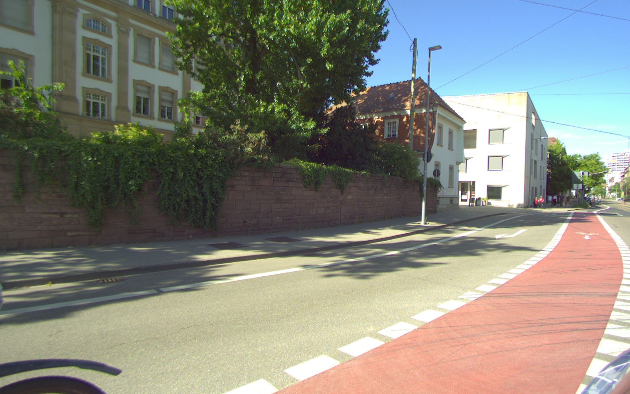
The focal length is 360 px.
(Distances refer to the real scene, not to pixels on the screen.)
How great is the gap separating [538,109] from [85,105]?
54.1m

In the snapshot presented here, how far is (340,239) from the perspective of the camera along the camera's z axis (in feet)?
39.4

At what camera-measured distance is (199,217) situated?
35.3 feet

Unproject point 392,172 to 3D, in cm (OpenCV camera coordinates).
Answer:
(461, -140, 2138)

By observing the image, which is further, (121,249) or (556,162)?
(556,162)

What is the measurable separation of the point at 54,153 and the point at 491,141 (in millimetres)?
47600

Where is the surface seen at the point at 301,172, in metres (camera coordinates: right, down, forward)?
(-0.50, -0.91, 13.82)

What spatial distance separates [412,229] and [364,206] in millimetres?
3199

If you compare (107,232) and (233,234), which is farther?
(233,234)

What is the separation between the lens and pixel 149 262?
301 inches

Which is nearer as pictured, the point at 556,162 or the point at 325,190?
the point at 325,190

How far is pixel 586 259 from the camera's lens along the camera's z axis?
8.82m

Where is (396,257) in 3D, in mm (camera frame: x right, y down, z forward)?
(2090, 1492, 9262)

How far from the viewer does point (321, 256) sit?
30.4 feet

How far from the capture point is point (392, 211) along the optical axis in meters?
20.4

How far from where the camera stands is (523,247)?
36.0ft

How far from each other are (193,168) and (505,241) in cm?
1045

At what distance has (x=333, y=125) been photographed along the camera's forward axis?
18888mm

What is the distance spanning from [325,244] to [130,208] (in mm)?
5502

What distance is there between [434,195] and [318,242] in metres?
17.1

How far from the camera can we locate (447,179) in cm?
3109

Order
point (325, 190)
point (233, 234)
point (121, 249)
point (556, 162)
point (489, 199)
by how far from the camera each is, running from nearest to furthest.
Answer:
point (121, 249) → point (233, 234) → point (325, 190) → point (489, 199) → point (556, 162)

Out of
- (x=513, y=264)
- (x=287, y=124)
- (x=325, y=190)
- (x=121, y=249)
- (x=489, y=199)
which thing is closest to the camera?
(x=513, y=264)
